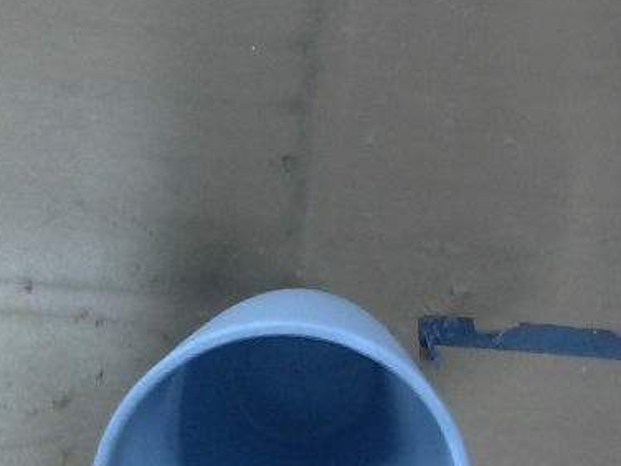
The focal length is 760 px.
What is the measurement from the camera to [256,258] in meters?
0.257

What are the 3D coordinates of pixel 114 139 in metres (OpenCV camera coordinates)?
(-0.063, -0.030, 0.254)

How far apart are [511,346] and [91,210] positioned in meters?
0.148

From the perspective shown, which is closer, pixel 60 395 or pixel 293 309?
pixel 293 309

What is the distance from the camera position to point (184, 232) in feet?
0.844

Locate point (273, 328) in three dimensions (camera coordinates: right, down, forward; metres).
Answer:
(-0.007, 0.019, 0.153)

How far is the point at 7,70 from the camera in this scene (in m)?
0.253

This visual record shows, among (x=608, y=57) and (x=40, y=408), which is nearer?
(x=608, y=57)

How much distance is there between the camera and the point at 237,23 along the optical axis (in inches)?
9.77

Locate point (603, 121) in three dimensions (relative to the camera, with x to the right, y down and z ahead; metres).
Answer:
(0.097, -0.037, 0.247)

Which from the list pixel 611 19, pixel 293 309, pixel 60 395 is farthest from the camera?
pixel 60 395

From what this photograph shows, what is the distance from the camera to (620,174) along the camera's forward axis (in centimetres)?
24.8

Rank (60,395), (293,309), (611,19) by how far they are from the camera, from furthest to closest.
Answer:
(60,395) → (611,19) → (293,309)

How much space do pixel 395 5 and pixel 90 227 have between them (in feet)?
0.405

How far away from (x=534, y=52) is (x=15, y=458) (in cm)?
22.2

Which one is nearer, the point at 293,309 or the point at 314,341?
the point at 293,309

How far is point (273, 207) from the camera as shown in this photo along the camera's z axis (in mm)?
255

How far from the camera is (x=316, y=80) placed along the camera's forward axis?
0.817 feet

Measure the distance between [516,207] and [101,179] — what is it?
13.7cm

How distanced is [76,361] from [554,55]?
7.43 inches

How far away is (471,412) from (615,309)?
0.060 metres

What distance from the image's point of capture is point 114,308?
261 millimetres

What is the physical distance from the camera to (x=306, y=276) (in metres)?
0.257
